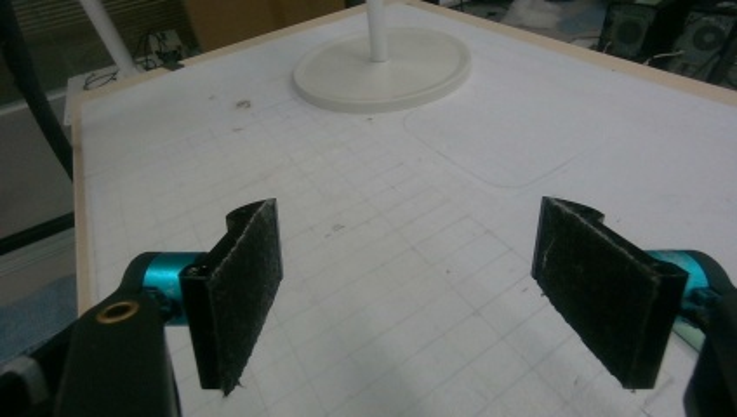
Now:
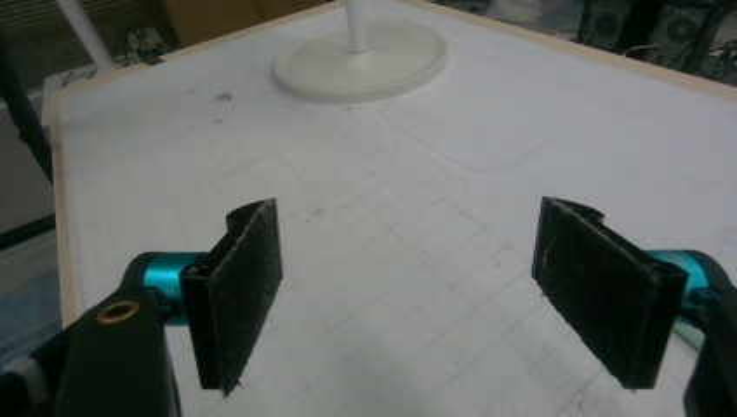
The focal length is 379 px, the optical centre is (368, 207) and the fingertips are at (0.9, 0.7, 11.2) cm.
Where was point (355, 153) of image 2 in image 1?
[376, 166]
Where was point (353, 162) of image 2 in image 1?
[374, 175]
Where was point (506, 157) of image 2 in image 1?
[532, 173]
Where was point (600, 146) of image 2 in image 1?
[631, 164]
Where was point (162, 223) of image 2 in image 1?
[179, 234]
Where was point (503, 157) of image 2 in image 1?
[529, 173]
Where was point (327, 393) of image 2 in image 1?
out of view
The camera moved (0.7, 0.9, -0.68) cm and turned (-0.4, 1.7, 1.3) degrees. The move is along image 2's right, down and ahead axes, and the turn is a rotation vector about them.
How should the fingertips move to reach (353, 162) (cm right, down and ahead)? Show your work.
Same point in image 1: (374, 175)
Lens distortion: small
With the camera's turn undone = (374, 175) rotated by (0.4, -1.7, -1.3) degrees = (362, 172)
Disparity in y = 172 - 162 = 10 px
Pixels from centre = 172 - 207 = -35 px
Depth = (focal length * move down - pixels from centre * move ahead) / disparity = (379 * 0.9 - (-35) * (-0.68)) / 10 = (341.1 - 23.8) / 10 = 317.3 / 10 = 31.7 cm
Right of the camera = (x - centre x) * depth / focal length = (353 - 368) * 31.7 / 379 = -1.3 cm
Down from the camera = (y - centre y) * depth / focal length = (162 - 207) * 31.7 / 379 = -3.8 cm
Offset = (right, down, depth) - fingertips = (-1.3, -3.8, 31.7) - (0.9, 0.7, 11.2) = (-2.2, -4.5, 20.5) cm
Is that point where the fingertips would close? no
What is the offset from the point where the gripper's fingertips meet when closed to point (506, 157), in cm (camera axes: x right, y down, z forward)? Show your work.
Same point in image 1: (532, 173)
Lens distortion: small
With the camera's turn undone = (532, 173) rotated by (0.4, -1.7, -1.3) degrees = (518, 167)
Disparity in x = 518 - 506 = 12 px
Pixels from centre = 518 - 368 = 150 px
Depth = (focal length * move right - pixels from centre * move ahead) / disparity = (379 * 0.7 - 150 * (-0.68)) / 12 = (265.3 - (-102)) / 12 = 367.3 / 12 = 30.6 cm
Right of the camera = (x - centre x) * depth / focal length = (506 - 368) * 30.6 / 379 = 11.1 cm
Down from the camera = (y - centre y) * depth / focal length = (157 - 207) * 30.6 / 379 = -4.0 cm
Offset = (right, down, depth) - fingertips = (11.1, -4.0, 30.6) - (0.9, 0.7, 11.2) = (10.2, -4.7, 19.4) cm
Is that point where the fingertips would close? no
